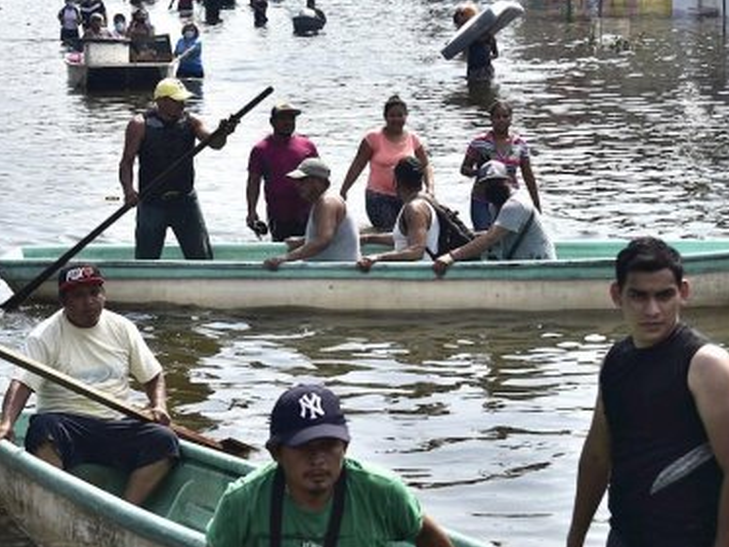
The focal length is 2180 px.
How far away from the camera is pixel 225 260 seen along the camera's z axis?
50.9 feet

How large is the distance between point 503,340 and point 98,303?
17.7ft

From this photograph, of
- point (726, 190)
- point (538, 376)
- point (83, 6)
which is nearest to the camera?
point (538, 376)

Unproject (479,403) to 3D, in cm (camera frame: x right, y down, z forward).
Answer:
(67, 76, 1273)

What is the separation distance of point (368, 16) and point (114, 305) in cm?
4683

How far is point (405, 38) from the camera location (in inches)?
1989

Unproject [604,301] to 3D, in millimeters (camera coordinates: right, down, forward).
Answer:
(1619, 191, 14778)

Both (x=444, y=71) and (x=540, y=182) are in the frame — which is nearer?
(x=540, y=182)

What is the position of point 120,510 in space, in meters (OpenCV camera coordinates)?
(-0.95, 0.92, 8.44)

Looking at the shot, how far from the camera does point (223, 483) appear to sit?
9.18 meters

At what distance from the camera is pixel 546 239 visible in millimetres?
14843

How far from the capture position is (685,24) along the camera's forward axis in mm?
53670

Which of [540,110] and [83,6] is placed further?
[83,6]

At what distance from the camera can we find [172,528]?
810 cm

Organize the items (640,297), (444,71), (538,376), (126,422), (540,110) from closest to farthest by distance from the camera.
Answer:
(640,297) → (126,422) → (538,376) → (540,110) → (444,71)

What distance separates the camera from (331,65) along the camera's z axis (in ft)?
137

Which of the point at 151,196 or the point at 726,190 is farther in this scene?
the point at 726,190

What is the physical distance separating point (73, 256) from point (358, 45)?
32453 mm

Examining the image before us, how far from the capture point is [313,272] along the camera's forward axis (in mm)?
14867

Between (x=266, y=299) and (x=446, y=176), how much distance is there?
28.2 feet

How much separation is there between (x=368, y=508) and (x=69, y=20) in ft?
145

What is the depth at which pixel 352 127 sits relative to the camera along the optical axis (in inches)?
1157

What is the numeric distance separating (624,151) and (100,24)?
57.4 ft
